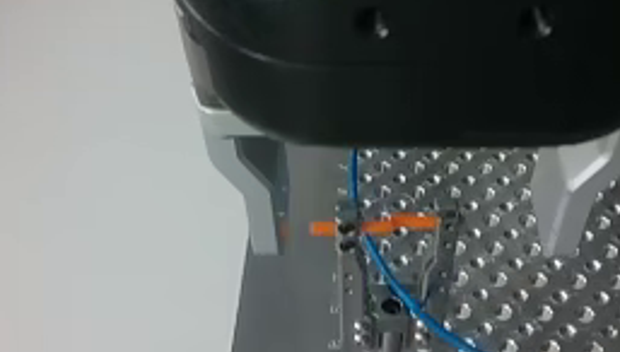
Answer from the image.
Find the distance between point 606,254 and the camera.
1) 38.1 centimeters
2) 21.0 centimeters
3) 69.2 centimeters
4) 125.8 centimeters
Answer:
1
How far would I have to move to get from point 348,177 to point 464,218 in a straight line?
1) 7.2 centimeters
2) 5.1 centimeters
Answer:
1
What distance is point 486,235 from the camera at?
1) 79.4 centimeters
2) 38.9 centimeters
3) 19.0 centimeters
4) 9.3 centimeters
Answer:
2
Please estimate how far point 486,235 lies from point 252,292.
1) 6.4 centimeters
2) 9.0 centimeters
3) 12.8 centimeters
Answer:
3
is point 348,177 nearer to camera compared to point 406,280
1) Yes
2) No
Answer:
2
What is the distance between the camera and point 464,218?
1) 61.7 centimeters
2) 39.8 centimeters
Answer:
2
